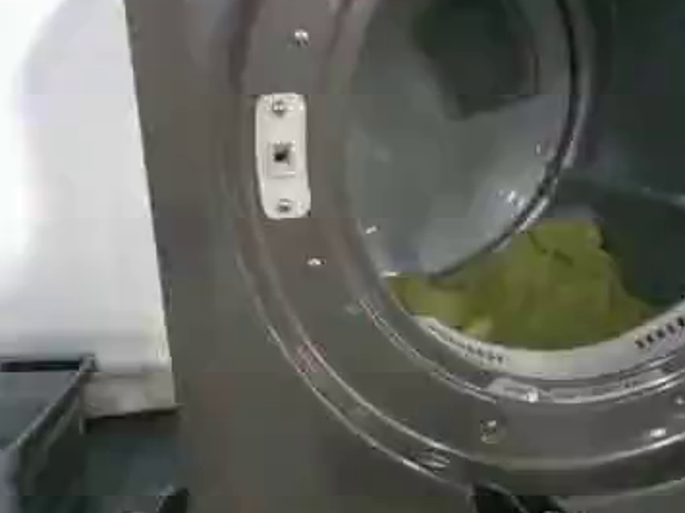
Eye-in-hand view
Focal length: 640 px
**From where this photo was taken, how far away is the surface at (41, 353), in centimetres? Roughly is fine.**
74

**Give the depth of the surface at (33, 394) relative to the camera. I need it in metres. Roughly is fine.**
0.67

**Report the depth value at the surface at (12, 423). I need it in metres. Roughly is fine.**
0.67

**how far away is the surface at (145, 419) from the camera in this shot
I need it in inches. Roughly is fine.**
30

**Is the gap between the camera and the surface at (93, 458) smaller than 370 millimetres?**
no

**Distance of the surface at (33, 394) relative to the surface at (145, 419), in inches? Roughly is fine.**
6

